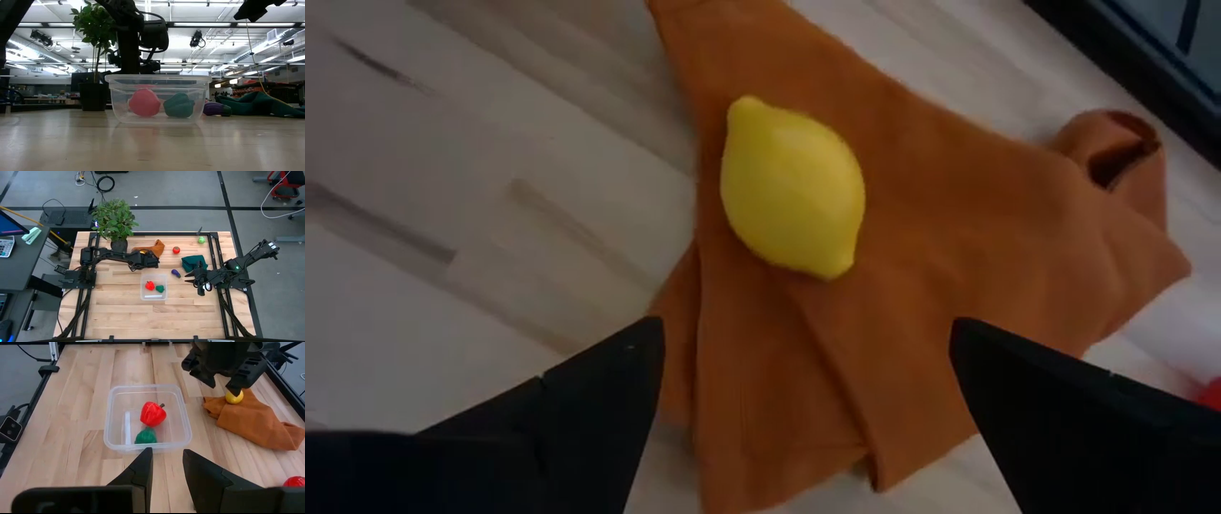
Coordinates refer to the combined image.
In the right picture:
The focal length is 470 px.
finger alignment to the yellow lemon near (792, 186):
Left: 0.3 centimetres, up: 3.0 centimetres
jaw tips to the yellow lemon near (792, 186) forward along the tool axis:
3.5 centimetres
